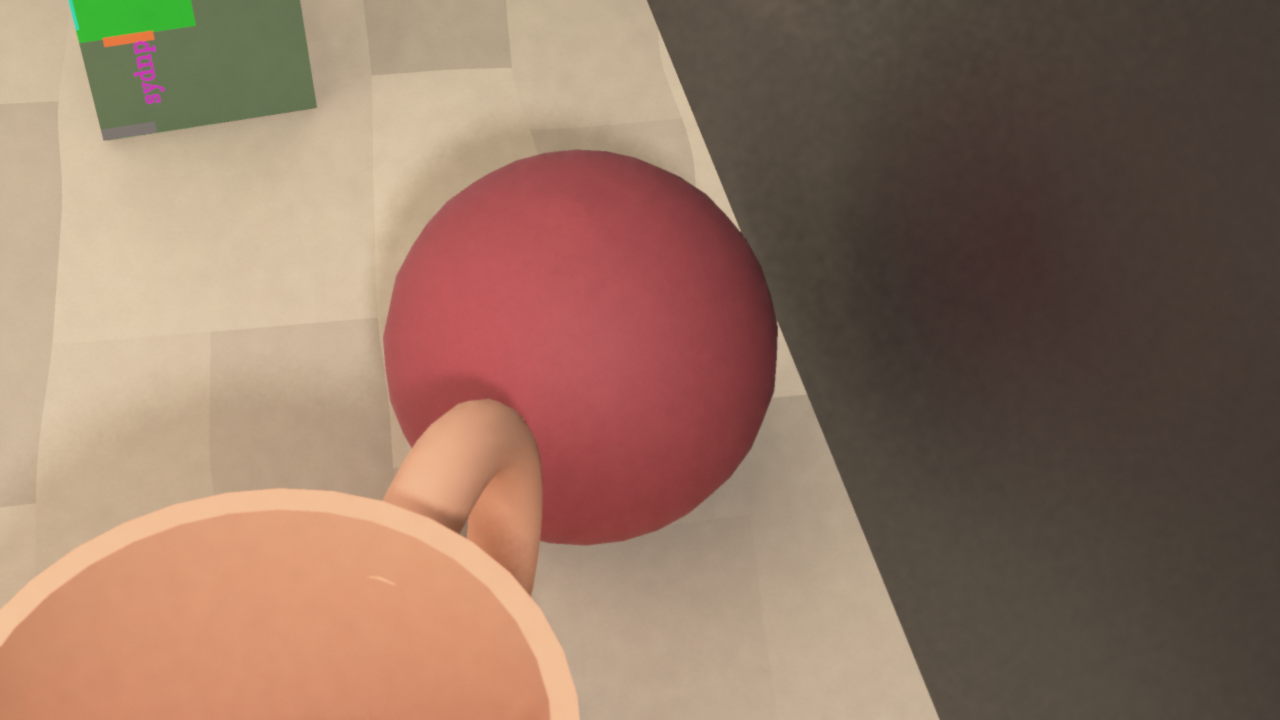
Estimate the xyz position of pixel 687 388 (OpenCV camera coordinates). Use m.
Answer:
(0.006, 0.004, 0.335)

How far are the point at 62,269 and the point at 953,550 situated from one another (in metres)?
0.166

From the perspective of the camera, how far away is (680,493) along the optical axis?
344 mm

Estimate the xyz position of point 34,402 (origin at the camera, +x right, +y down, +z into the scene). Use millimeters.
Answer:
(-95, 7, 390)

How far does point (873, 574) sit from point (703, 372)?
5.0 centimetres

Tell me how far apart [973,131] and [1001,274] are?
0.016 metres

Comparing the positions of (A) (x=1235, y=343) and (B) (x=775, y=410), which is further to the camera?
(B) (x=775, y=410)

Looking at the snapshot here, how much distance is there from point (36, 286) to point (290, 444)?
5.6 centimetres

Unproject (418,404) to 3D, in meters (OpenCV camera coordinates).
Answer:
(-0.031, 0.006, 0.342)

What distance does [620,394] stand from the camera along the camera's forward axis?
1.086 ft

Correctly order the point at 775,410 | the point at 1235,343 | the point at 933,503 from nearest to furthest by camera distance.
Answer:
1. the point at 1235,343
2. the point at 933,503
3. the point at 775,410

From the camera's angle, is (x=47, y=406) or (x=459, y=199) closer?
(x=459, y=199)

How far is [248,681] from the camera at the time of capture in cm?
30.2

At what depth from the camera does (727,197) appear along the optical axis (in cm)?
41.7

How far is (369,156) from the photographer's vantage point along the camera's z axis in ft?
1.395

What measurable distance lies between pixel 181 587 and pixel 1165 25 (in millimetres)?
131

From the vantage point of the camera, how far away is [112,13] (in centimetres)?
40.8

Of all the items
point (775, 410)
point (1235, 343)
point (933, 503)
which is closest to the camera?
point (1235, 343)

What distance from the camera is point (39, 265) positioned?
1.345 feet

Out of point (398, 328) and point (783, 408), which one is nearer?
point (398, 328)

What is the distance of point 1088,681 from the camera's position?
0.279 metres

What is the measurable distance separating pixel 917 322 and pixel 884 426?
0.102 feet

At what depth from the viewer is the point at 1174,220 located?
0.740ft
